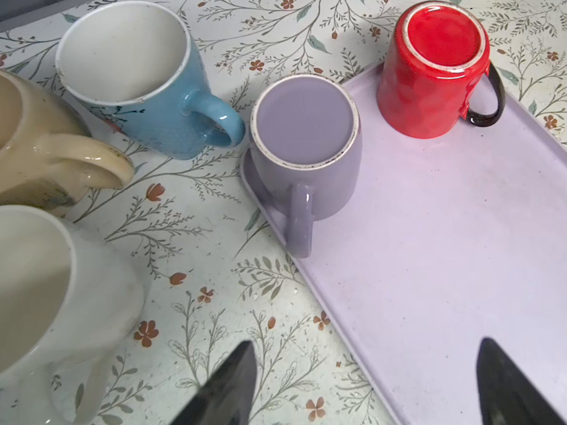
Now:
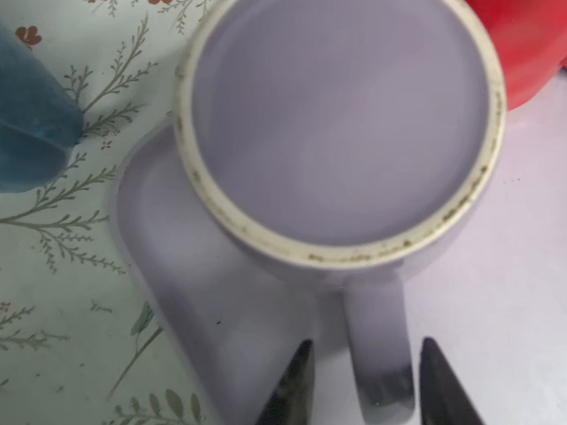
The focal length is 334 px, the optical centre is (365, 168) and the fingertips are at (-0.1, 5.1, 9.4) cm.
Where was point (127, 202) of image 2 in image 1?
[248, 166]
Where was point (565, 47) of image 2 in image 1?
[451, 109]
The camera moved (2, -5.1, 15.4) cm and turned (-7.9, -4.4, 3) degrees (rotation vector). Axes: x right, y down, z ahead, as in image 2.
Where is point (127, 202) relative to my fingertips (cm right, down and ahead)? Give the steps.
In image 1: (248, 166)
Lens distortion: small
With the camera's turn undone = (248, 166) rotated by (7.9, 4.4, -3) degrees = (274, 126)
Disparity in x = 274 - 127 = 147 px
Pixels from centre = 274 - 365 = -91 px
Depth = (focal length · move right - pixels from centre · move ahead) / disparity = (334 · 2 - (-91) · 15.4) / 147 = (668 - (-1401.4)) / 147 = 2069.4 / 147 = 14.1 cm
Right of the camera = (x - centre x) · depth / focal length = (127 - 365) · 14.1 / 334 = -10.0 cm
Down from the camera = (y - centre y) · depth / focal length = (202 - 168) · 14.1 / 334 = 1.4 cm
From the fingertips = (right, down, depth) - fingertips = (-10.0, 1.4, 14.1) - (-0.1, 5.1, 9.4) = (-9.9, -3.7, 4.7) cm
If I closed now, would that point be between the fingertips? no
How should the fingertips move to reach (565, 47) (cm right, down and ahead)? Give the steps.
In image 1: (451, 109)
Lens distortion: small
With the camera's turn undone = (451, 109) rotated by (7.9, 4.4, -3) degrees = (478, 53)
Disparity in x = 478 - 565 = -87 px
Pixels from centre = 478 - 365 = 113 px
Depth = (focal length · move right - pixels from centre · move ahead) / disparity = (334 · 2 - 113 · 15.4) / (-87) = (668 - 1740.2) / (-87) = -1072.2 / (-87) = 12.3 cm
Right of the camera ≈ 7.4 cm
Down from the camera ≈ -4.2 cm
From the fingertips = (right, down, depth) - fingertips = (7.4, -4.2, 12.3) - (-0.1, 5.1, 9.4) = (7.5, -9.3, 2.9) cm
If I closed now, would that point be between the fingertips? no
